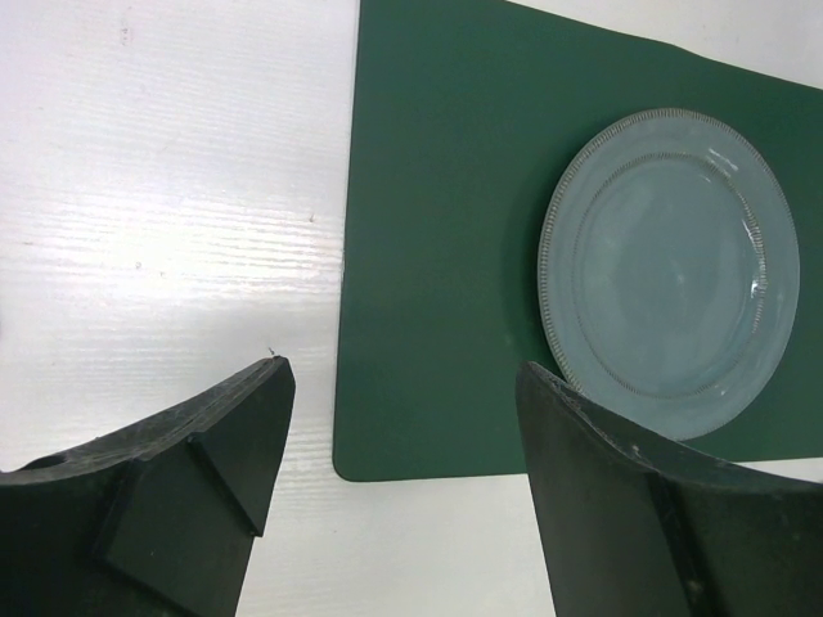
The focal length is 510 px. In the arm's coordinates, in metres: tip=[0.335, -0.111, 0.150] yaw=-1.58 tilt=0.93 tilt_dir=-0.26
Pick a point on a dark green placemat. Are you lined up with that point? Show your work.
Dark green placemat: at (481, 95)
Going straight down, the gripper lands at: (331, 340)
Offset right in the picture ~ 0.089 m
Offset up in the picture ~ 0.148 m
Picture right, in the arm's axes = (cos(yaw), sin(yaw)) = (cos(-1.58), sin(-1.58)) = (-0.009, -1.000)
Picture up, in the arm's axes = (-sin(yaw), cos(yaw)) = (1.000, -0.009)
Move = offset right * picture right + offset up * picture up = 0.089 * (-0.009, -1.000) + 0.148 * (1.000, -0.009) = (0.147, -0.090) m
Target = tip + move = (0.335, -0.111) + (0.147, -0.090) = (0.482, -0.201) m
Distance to move = sqrt(0.147**2 + (-0.090)**2) = 0.172 m
Lined up (within 0.02 m)? 0.172 >= 0.02, so no
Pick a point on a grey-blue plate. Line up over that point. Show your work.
Grey-blue plate: at (670, 257)
Going straight down, the gripper lands at: (331, 340)
Offset right in the picture ~ 0.231 m
Offset up in the picture ~ 0.055 m
Picture right, in the arm's axes = (cos(yaw), sin(yaw)) = (cos(-1.58), sin(-1.58)) = (-0.009, -1.000)
Picture up, in the arm's axes = (-sin(yaw), cos(yaw)) = (1.000, -0.009)
Move = offset right * picture right + offset up * picture up = 0.231 * (-0.009, -1.000) + 0.055 * (1.000, -0.009) = (0.053, -0.231) m
Target = tip + move = (0.335, -0.111) + (0.053, -0.231) = (0.388, -0.342) m
Distance to move = sqrt(0.053**2 + (-0.231)**2) = 0.237 m
Lined up before moving (within 0.02 m)? 0.237 >= 0.02, so no
